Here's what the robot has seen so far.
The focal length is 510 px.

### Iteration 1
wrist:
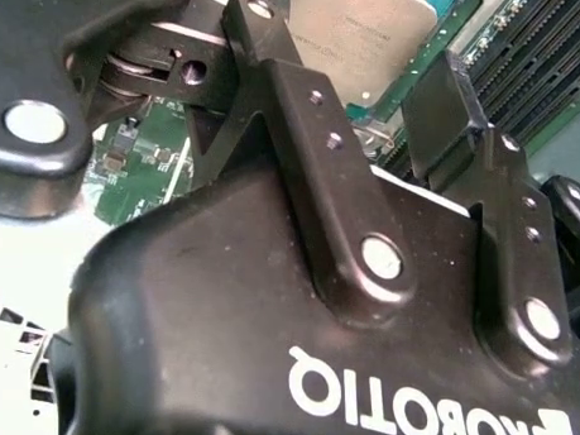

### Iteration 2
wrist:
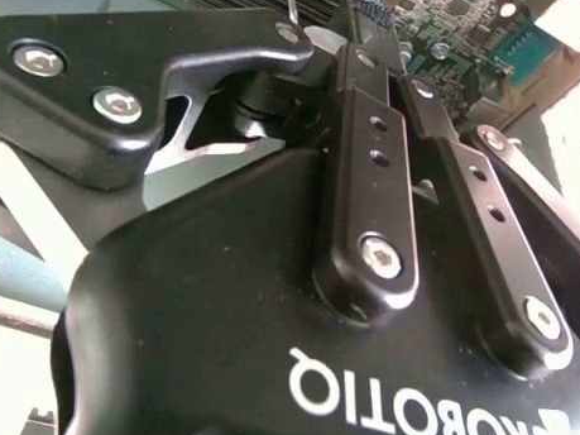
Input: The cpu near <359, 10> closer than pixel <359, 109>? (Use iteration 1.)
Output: Yes.
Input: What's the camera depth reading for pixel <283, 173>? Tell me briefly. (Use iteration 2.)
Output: The depth of pixel <283, 173> is 7.8 cm.
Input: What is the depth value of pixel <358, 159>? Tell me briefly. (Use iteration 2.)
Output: Seen from the camera, pixel <358, 159> lies at a depth of 7.7 cm.
